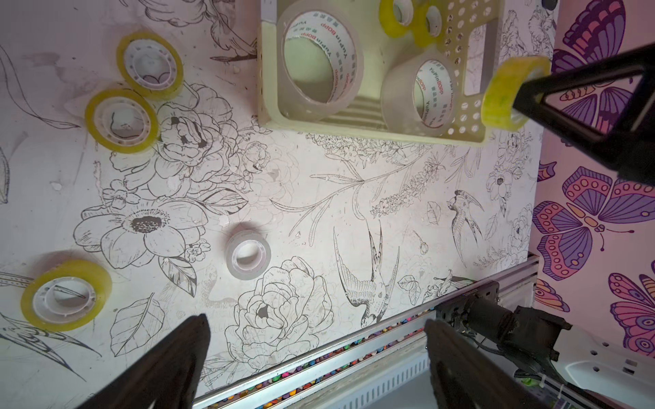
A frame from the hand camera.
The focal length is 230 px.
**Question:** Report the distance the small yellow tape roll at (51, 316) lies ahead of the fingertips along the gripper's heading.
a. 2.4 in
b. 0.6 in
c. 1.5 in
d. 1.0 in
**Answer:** a

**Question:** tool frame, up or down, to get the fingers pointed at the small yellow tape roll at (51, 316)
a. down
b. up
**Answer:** a

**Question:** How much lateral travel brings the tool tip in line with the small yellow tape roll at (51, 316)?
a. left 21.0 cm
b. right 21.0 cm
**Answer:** a

